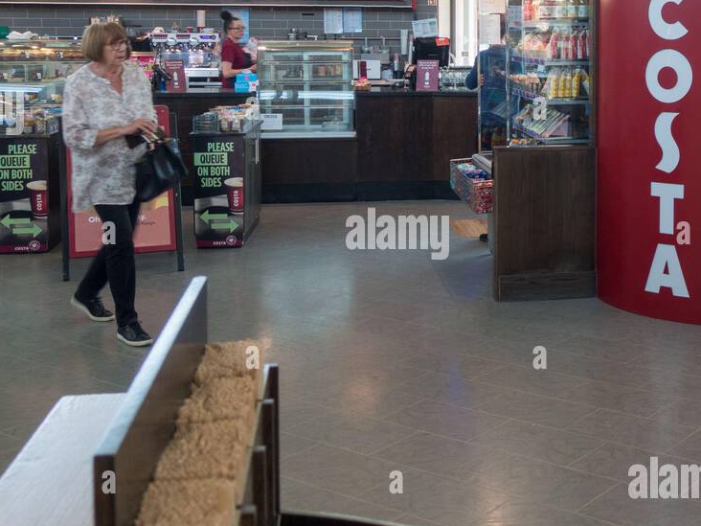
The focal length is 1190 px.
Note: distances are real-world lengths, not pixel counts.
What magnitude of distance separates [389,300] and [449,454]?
2.89m

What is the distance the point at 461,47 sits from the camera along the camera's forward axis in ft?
50.4

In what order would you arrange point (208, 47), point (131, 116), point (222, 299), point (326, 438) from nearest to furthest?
point (326, 438)
point (131, 116)
point (222, 299)
point (208, 47)

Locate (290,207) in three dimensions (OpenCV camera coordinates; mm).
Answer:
(-578, -538, 11595)

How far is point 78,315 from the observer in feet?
23.7

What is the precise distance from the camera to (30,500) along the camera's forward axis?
267cm

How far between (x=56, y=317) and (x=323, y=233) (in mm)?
3345

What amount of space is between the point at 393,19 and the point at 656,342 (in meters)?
9.09

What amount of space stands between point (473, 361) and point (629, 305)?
146cm

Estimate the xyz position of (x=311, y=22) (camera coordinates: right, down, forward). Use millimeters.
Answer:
(-469, -2927, 14578)

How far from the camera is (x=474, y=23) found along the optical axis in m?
15.2

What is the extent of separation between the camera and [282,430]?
5104mm

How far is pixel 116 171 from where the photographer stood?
249 inches

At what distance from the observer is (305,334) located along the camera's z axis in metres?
6.73

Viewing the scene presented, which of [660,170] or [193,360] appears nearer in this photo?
[193,360]

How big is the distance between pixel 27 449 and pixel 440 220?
25.5 feet

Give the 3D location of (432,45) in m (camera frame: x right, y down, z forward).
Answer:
(0.86, -2.27, 12.46)

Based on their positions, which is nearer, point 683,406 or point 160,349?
point 160,349

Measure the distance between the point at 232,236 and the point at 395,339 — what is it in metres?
3.04

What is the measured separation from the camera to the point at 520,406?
5.38 metres

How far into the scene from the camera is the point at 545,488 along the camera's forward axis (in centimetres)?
437

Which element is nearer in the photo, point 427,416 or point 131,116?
point 427,416

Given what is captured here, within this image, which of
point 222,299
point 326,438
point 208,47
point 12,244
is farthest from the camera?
point 208,47
